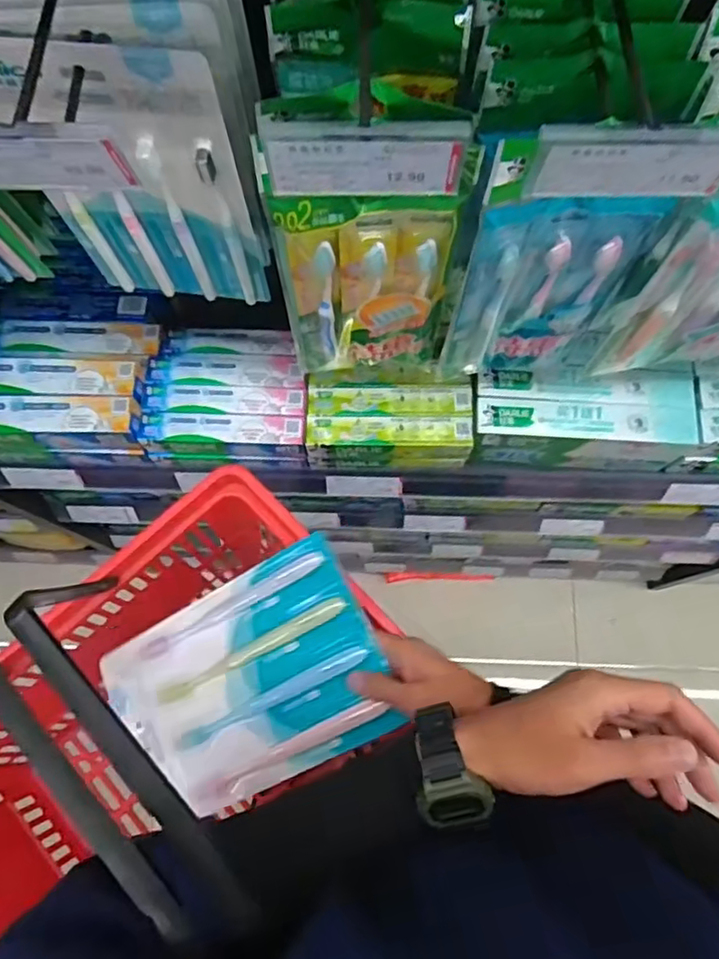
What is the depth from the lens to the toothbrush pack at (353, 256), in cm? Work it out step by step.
Edges: (253, 138), (432, 359)
Physical size across the view ≈ 23.0 cm
Apparent size = sqrt((432 - 253)^2 + (359 - 138)^2) = 284 px
Focal length ≈ 610 px
Depth = focal length * physical size / apparent size = 610 * 23.0 / 284 = 49.4 cm
